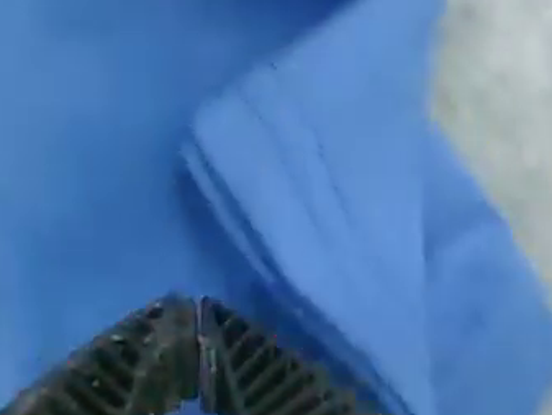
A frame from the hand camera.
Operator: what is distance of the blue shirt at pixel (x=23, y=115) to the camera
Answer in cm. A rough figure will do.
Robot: 16 cm.
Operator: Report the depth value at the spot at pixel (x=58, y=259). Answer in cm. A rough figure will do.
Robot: 16 cm.
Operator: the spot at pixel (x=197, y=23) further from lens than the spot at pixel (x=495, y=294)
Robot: Nope.
